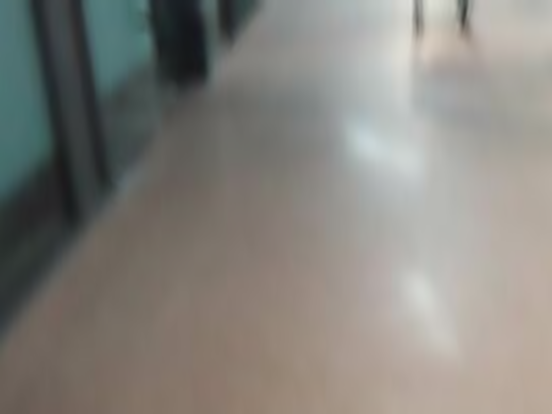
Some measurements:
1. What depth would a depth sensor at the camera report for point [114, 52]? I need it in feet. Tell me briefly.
It's roughly 7.7 ft from the lens.
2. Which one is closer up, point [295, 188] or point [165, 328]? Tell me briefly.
Going with point [165, 328].
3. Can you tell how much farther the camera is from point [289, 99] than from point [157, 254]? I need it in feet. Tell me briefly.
I'd say 3.0 ft.
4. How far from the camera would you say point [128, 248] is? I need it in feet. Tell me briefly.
It's about 6.7 ft away.
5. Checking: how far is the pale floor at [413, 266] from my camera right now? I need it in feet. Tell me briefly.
I'd say 6.3 ft.
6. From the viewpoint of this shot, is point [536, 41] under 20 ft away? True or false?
True.
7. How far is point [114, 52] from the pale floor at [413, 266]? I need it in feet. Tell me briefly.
Somewhere around 3.0 ft.
